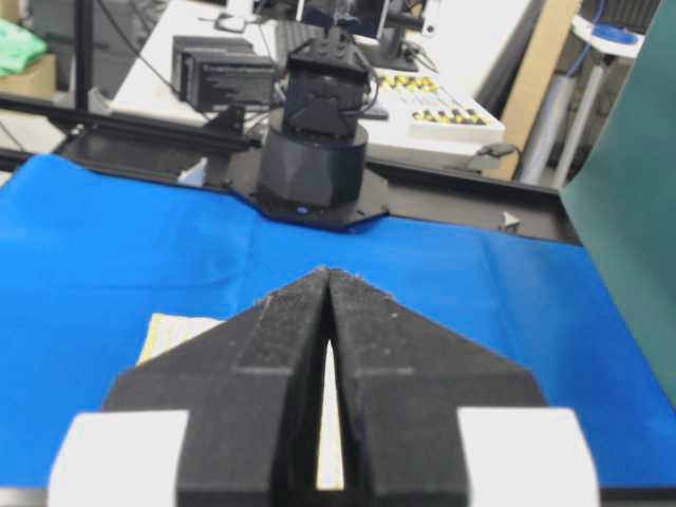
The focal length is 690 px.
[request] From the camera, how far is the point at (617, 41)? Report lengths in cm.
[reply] 241.2 cm
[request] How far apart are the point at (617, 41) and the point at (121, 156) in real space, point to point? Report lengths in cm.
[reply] 208.0 cm
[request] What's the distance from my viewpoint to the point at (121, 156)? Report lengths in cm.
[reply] 89.9 cm
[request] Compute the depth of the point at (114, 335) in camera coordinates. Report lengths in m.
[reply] 0.580 m
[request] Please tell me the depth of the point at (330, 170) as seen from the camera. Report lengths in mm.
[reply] 775 mm
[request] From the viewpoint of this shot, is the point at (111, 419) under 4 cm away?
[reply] No
